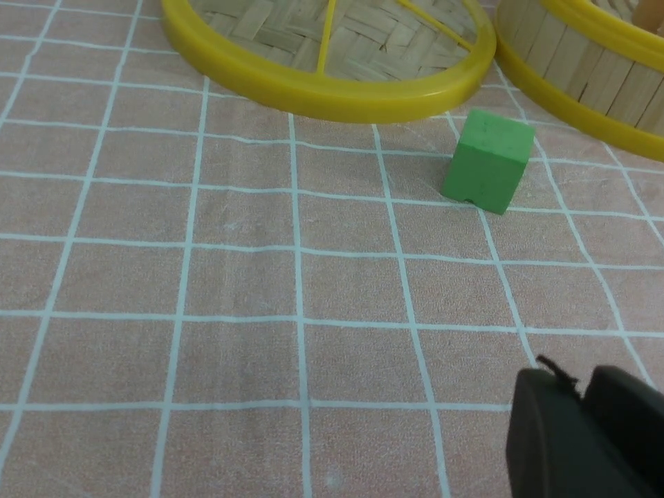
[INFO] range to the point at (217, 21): 36 cm
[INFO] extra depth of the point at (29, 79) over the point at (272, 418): 11 cm
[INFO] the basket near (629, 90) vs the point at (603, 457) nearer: the point at (603, 457)
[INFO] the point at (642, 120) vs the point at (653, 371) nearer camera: the point at (653, 371)
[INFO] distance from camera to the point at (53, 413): 20 cm
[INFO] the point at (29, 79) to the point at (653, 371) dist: 33 cm
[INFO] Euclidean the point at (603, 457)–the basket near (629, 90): 31 cm
